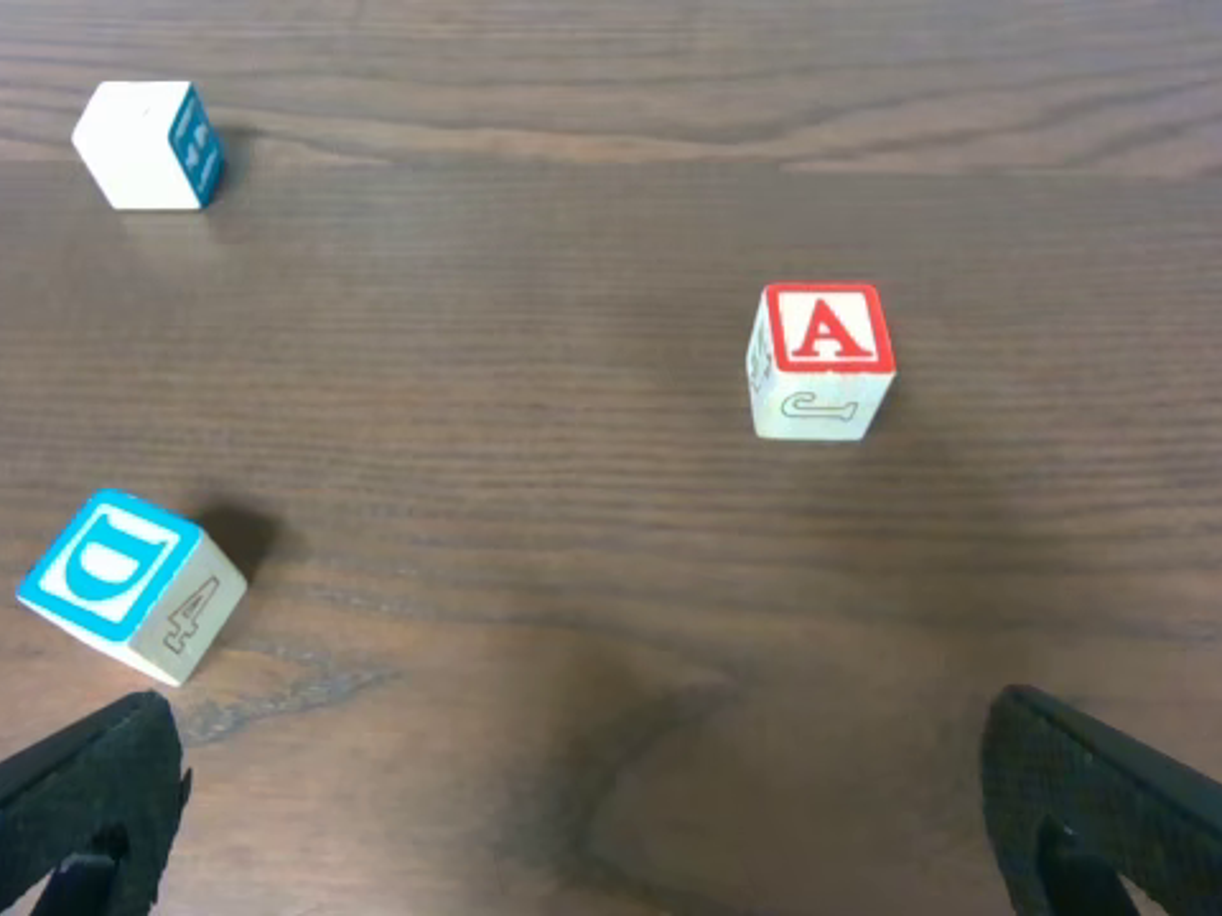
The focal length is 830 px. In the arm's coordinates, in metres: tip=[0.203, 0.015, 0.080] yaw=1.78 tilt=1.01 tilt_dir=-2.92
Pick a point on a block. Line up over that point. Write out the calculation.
Block: at (136, 586)
Spot straight below the gripper: (579, 865)
Offset right in the picture ≈ -0.094 m
Offset up in the picture ≈ 0.050 m
Picture right, in the arm's axes = (cos(yaw), sin(yaw)) = (cos(1.78), sin(1.78)) = (-0.208, 0.978)
Picture up, in the arm's axes = (-sin(yaw), cos(yaw)) = (-0.978, -0.208)
Move = offset right × picture right + offset up × picture up = -0.094 × (-0.208, 0.978) + 0.050 × (-0.978, -0.208) = (-0.029, -0.102) m
New position = tip + move = (0.203, 0.015) + (-0.029, -0.102) = (0.174, -0.087) m
Distance to move = √((-0.029)² + (-0.102)²) = 0.106 m
Lined up before the move (within 0.02 m)? 0.106 ≥ 0.02, so no
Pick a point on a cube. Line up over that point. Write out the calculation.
Cube: at (143, 136)
Spot straight below the gripper: (579, 865)
Offset right in the picture ≈ -0.134 m
Offset up in the picture ≈ 0.197 m
Picture right, in the arm's axes = (cos(yaw), sin(yaw)) = (cos(1.78), sin(1.78)) = (-0.208, 0.978)
Picture up, in the arm's axes = (-sin(yaw), cos(yaw)) = (-0.978, -0.208)
Move = offset right × picture right + offset up × picture up = -0.134 × (-0.208, 0.978) + 0.197 × (-0.978, -0.208) = (-0.165, -0.172) m
New position = tip + move = (0.203, 0.015) + (-0.165, -0.172) = (0.038, -0.157) m
Distance to move = √((-0.165)² + (-0.172)²) = 0.238 m
Lined up before the move (within 0.02 m)? 0.238 ≥ 0.02, so no
